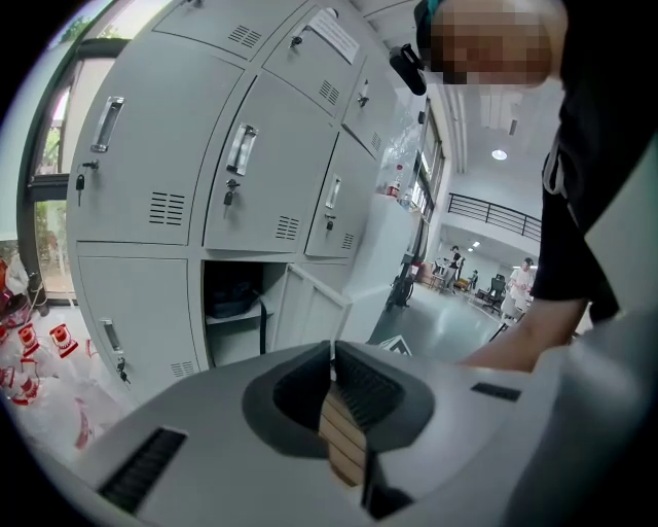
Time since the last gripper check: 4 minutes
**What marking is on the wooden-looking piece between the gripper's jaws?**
Dark parallel lines

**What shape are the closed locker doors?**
Rectangular

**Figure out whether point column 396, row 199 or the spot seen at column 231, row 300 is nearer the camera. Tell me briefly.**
The spot seen at column 231, row 300.

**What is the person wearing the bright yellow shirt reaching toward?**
The nearby person's shirt is black, not yellow.

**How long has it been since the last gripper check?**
4 minutes

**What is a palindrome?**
A palindrome is a word or phrase that reads the same forwards and backwards.

